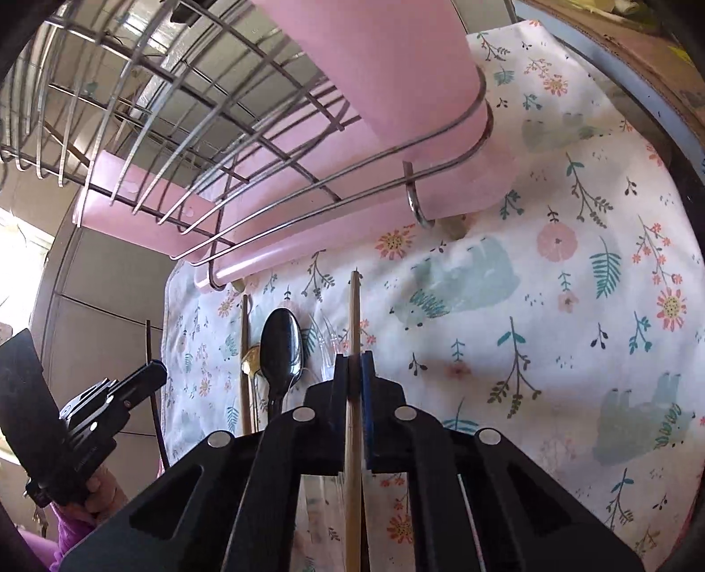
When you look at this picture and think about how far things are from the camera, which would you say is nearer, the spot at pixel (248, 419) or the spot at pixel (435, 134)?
the spot at pixel (435, 134)
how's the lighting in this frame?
Mostly well lit, with a blown-out bright patch at the left edge.
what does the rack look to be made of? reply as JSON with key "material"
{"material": "metal wire"}
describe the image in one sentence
A black gripper holds a thin wooden stick above a floral-print cloth, with a black spoon lying nearby, a wire rack with pink containers above, and a second handheld gripper at the left.
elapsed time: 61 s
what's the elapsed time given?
61 s
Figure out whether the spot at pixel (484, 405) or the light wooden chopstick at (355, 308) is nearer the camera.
the spot at pixel (484, 405)
